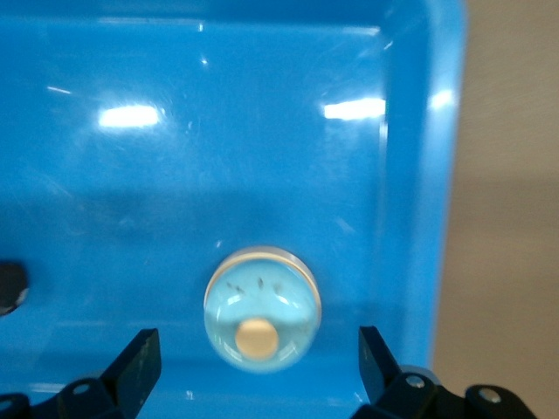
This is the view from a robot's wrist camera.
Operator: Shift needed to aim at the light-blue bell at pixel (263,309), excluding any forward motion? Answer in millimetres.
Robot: 2 millimetres right, 12 millimetres up.
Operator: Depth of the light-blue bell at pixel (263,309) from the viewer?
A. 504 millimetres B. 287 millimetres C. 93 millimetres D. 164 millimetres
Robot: D. 164 millimetres
